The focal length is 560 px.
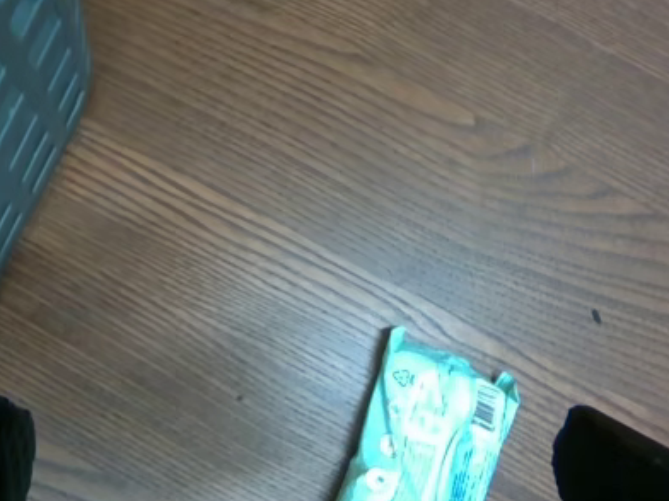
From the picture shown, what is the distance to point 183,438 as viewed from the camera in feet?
0.97

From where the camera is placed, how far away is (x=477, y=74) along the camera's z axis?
36.6cm

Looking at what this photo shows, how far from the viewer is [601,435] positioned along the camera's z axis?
88mm

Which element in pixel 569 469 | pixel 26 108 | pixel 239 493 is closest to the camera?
pixel 569 469

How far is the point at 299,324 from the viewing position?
0.32 metres

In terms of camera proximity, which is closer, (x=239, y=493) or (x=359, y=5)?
(x=239, y=493)

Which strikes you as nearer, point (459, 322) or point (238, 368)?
point (238, 368)

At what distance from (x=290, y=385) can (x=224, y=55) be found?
0.20 meters

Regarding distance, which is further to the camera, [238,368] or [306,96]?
[306,96]

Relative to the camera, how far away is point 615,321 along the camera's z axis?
0.36 meters

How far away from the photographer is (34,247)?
29.6 centimetres

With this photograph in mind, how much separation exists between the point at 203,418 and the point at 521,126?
0.872 ft

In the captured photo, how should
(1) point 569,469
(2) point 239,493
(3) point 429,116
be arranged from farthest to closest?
(3) point 429,116, (2) point 239,493, (1) point 569,469

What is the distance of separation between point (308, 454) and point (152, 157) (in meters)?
0.19

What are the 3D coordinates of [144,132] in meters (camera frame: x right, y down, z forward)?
(-0.113, -0.070, 0.318)

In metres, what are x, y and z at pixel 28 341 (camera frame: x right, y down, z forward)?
(-0.166, 0.050, 0.288)

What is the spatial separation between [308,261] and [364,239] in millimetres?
37

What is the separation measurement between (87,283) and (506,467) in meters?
0.26

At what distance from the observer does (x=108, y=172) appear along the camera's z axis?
1.016 feet

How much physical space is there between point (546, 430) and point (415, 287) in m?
0.11

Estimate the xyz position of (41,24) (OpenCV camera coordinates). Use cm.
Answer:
(-10.8, -8.3, 19.2)

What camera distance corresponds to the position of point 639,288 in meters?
0.36

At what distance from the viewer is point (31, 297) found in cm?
29.2
